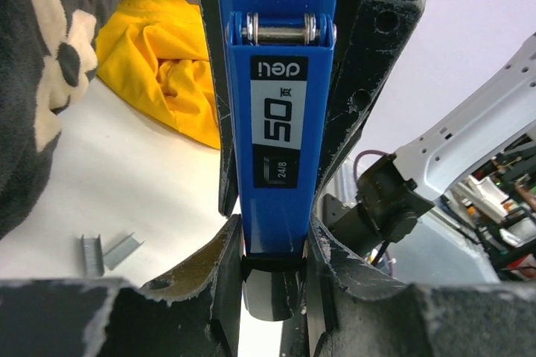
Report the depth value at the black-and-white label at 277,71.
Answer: Around 7.9 cm.
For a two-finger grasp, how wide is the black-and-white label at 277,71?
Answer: Approximately 1.4 cm.
